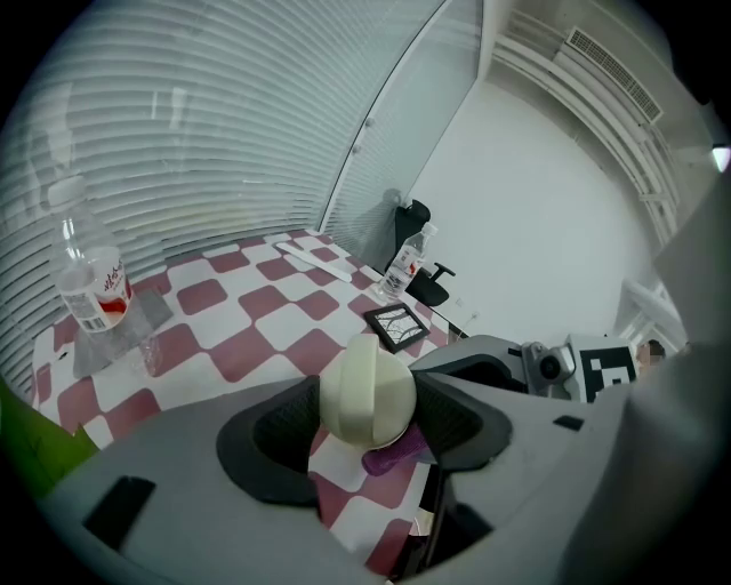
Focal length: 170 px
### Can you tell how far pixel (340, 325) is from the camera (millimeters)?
342 mm.

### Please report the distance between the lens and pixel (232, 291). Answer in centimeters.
27.7 cm.

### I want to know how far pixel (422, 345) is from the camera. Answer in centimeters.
40.4 cm.

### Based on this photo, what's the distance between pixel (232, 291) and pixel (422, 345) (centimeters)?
43.1 cm.

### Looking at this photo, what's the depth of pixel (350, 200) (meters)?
0.748 m.

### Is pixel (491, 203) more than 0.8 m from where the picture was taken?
Yes.

